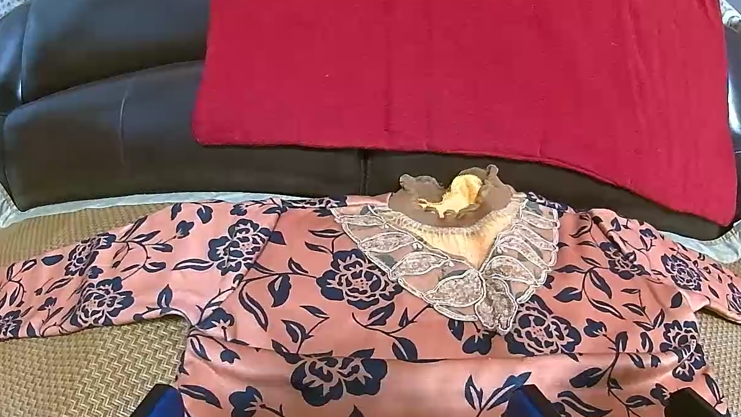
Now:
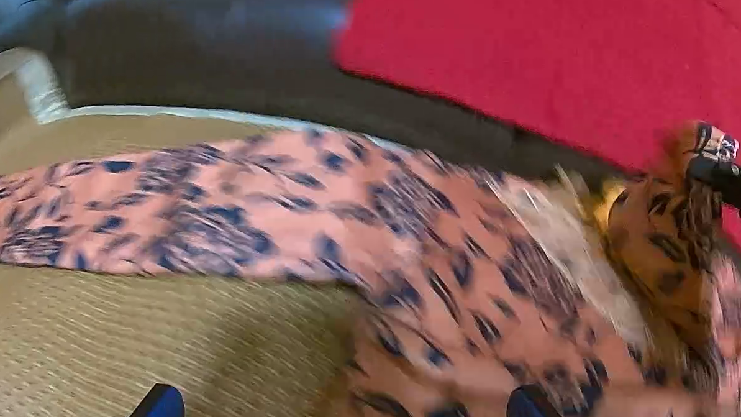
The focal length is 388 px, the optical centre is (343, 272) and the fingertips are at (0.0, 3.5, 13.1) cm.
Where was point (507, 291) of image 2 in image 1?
[321, 297]
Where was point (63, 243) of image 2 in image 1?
[20, 321]
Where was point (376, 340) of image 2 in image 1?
[193, 352]
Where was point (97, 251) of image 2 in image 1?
[40, 322]
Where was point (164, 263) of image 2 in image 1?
[76, 324]
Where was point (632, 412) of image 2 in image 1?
[424, 380]
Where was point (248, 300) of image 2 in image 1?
[122, 338]
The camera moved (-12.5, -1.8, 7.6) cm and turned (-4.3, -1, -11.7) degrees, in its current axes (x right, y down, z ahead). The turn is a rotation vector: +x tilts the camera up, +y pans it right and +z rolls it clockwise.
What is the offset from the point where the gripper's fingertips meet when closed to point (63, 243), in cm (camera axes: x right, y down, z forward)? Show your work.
In image 1: (20, 321)
Lens distortion: too large to triangulate
Depth ≈ 20.6 cm
Right of the camera ≈ -18.4 cm
Down from the camera ≈ -1.9 cm
Offset = (right, down, depth) − fingertips = (-18.4, -1.9, 20.6) − (0.0, 3.5, 13.1) = (-18.4, -5.4, 7.5) cm
Between the fingers? no
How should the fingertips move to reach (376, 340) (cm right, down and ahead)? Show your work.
In image 1: (193, 352)
Lens distortion: small
With the camera's turn undone = (193, 352) rotated by (4.3, 1, 11.7) degrees = (192, 291)
Parallax in x = 192 − 376 = -184 px
Pixels from centre = 192 − 343 = -151 px
Depth = (focal length × move right − pixels from centre × move ahead) ÷ parallax = (388 × (-12.5) − (-151) × 7.6) ÷ (-184) = (-4850 − (-1147.6)) ÷ (-184) = -3702.4 ÷ (-184) = 20.1 cm
Right of the camera = (x − centre x) × depth ÷ focal length = (376 − 343) × 20.1 ÷ 388 = 1.7 cm
Down from the camera = (y − centre y) × depth ÷ focal length = (340 − 272) × 20.1 ÷ 388 = 3.5 cm
Offset = (right, down, depth) − fingertips = (1.7, 3.5, 20.1) − (0.0, 3.5, 13.1) = (1.7, 0.0, 7.0) cm
Between the fingers? no
